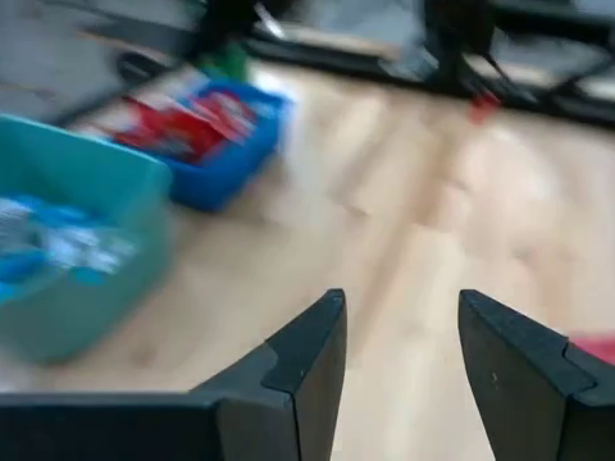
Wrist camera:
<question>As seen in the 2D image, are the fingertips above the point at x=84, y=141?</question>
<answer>no</answer>
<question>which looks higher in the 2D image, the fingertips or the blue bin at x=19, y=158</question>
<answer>the blue bin at x=19, y=158</answer>
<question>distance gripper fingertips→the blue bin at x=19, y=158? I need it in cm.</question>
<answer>approximately 38.4 centimetres</answer>
